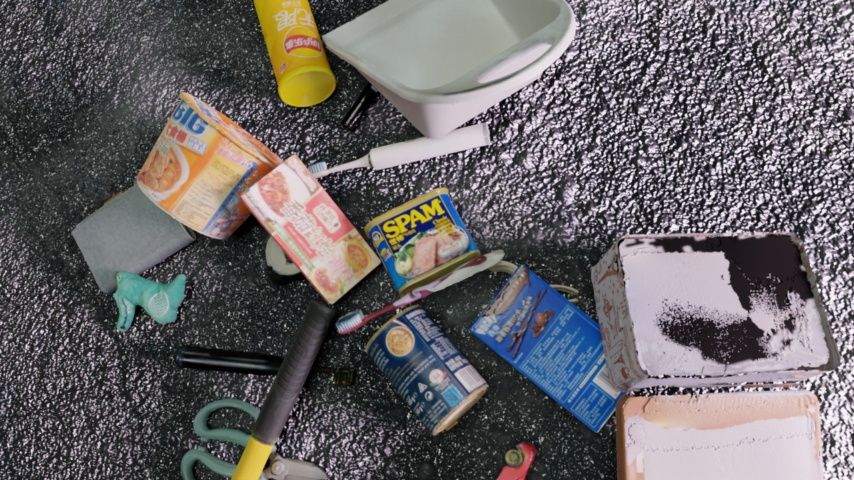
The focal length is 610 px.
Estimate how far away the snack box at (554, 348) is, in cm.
60.2
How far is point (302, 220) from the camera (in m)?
0.66
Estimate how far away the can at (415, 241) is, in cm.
66.1
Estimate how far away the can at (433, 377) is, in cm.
61.8
